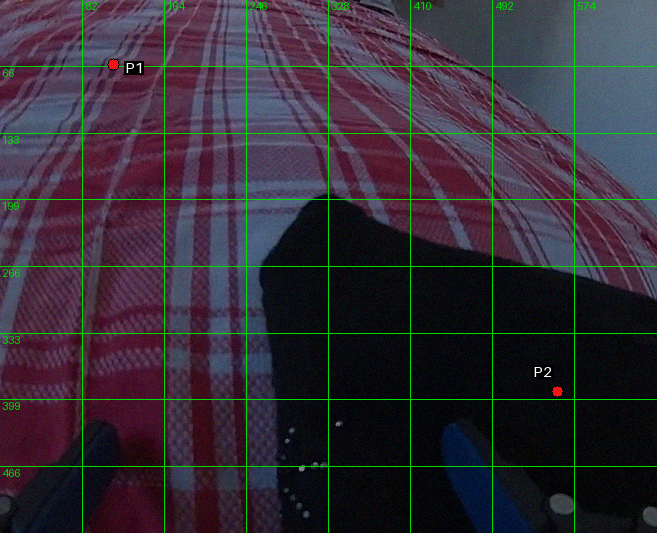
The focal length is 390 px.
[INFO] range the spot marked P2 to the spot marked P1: 40 cm
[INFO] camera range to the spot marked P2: 12 cm
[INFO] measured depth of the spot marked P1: 28 cm
